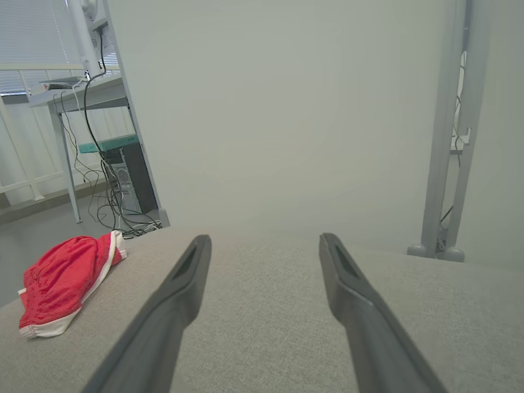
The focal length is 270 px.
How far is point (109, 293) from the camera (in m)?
0.361
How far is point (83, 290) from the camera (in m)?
0.345
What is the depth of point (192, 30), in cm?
75.8
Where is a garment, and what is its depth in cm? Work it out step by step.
Location: (63, 279)
Edge pixels: (19, 331), (97, 238)
Size in the image = sqrt((97 - 19)^2 + (331 - 238)^2) = 121 px
Physical size: about 15.6 cm
Distance = focal length * physical size / size in the image = 270 * 15.6 / 121 = 34.8 cm
